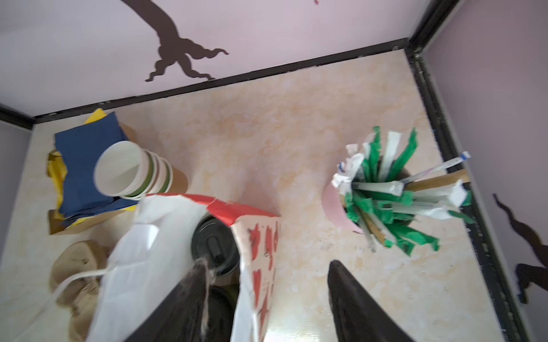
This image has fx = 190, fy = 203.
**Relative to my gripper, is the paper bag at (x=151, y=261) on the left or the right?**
left

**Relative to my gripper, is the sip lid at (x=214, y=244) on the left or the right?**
left

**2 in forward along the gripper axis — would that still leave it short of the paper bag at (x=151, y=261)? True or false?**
true

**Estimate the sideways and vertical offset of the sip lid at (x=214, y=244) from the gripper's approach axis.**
3.0 in to the left, then 5.8 in down

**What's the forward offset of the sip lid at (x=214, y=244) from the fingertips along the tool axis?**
5.7 in

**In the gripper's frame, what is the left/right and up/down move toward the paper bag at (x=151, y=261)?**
5.3 in to the left, then 4.5 in down

